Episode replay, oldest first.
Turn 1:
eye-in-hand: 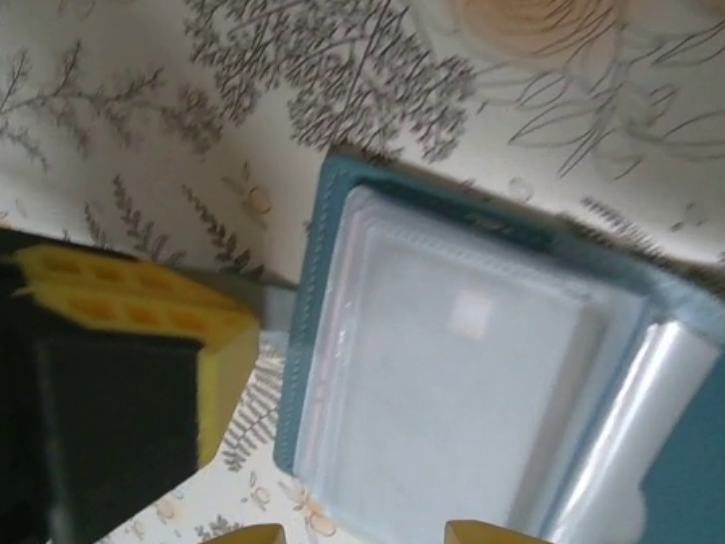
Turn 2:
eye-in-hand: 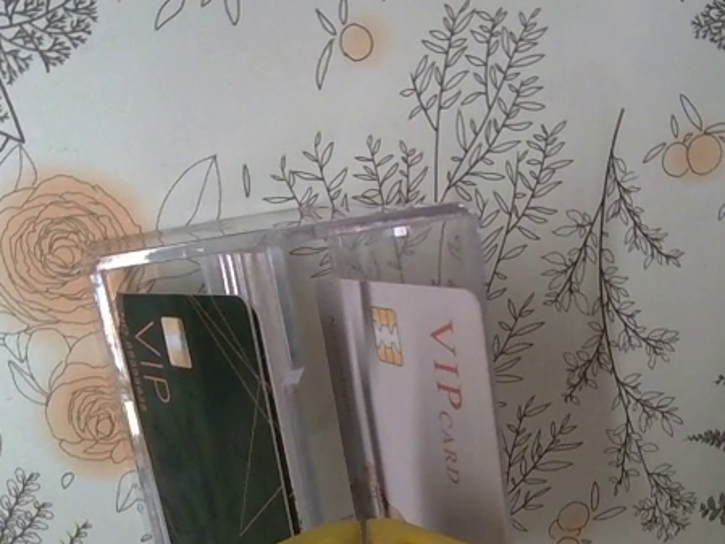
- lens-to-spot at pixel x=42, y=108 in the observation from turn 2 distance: 15.2 cm
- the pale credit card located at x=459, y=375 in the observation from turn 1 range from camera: 14.5 cm
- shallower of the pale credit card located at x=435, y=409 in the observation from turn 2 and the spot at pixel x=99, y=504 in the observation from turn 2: the pale credit card located at x=435, y=409 in the observation from turn 2
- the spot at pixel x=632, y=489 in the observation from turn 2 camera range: 17.6 cm
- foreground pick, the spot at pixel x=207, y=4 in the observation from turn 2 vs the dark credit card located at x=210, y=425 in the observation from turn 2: the dark credit card located at x=210, y=425 in the observation from turn 2
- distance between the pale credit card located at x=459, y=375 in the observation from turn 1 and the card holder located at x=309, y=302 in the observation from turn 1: 4.8 cm
